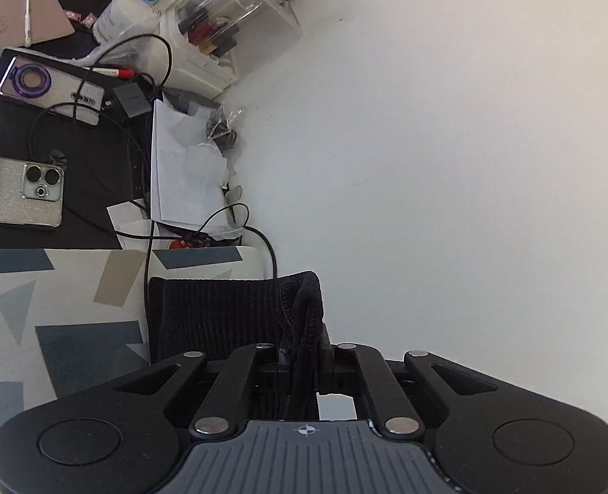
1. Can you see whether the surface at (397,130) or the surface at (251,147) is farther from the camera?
surface at (251,147)
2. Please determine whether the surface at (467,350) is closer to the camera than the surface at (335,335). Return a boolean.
True
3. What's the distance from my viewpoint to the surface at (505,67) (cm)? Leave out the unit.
35.4
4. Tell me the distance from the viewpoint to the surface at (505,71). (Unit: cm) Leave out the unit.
35.4
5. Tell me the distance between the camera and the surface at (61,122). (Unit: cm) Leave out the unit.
30.4
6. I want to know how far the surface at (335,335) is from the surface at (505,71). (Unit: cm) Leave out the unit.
48.2
